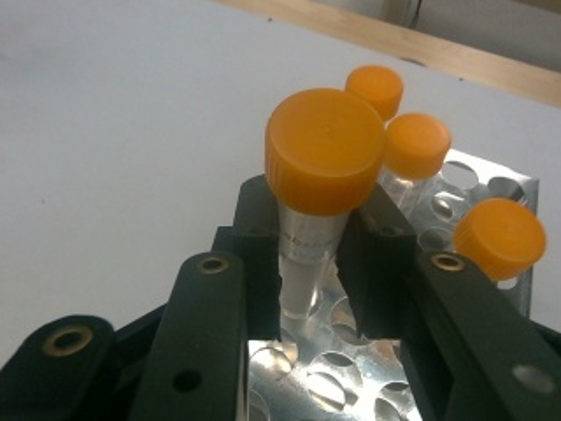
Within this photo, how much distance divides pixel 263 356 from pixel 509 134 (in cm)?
29.3

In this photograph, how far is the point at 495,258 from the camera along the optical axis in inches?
3.86

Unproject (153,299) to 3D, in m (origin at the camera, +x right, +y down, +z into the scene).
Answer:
(-0.072, 0.050, 0.213)

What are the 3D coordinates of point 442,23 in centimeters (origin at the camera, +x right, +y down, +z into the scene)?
(74.8, -86.1, 174.8)

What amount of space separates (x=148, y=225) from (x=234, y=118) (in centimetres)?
11.4

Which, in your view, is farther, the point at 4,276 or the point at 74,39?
the point at 74,39

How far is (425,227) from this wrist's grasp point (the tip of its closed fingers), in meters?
0.08

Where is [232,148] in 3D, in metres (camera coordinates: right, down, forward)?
(-0.036, -0.047, 0.285)

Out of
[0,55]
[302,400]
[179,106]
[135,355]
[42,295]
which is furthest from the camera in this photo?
[0,55]

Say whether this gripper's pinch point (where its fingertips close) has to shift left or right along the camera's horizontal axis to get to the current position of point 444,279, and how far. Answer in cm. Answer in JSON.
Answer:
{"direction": "right", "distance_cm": 2.2}

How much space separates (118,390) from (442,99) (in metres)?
0.35

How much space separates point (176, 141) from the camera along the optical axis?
0.28m

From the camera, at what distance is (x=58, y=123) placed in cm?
28.7

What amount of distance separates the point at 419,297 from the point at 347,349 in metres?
0.07

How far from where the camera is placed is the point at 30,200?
245mm

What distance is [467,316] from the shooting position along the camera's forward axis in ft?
0.20

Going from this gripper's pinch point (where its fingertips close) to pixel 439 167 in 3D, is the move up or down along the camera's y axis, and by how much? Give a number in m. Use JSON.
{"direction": "up", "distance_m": 0.022}

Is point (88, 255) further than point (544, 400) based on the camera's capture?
Yes

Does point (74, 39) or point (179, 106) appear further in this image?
point (74, 39)

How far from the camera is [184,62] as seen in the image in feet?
1.12

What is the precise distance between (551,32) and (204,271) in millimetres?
2306

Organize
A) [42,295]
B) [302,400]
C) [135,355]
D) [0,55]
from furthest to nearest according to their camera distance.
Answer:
[0,55]
[42,295]
[302,400]
[135,355]

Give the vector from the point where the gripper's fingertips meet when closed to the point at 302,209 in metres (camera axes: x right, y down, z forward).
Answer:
(-0.004, -0.009, -0.031)

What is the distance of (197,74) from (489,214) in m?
0.29

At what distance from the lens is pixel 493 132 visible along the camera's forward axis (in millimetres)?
316

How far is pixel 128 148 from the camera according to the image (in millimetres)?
278

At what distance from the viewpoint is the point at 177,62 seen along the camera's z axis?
342mm
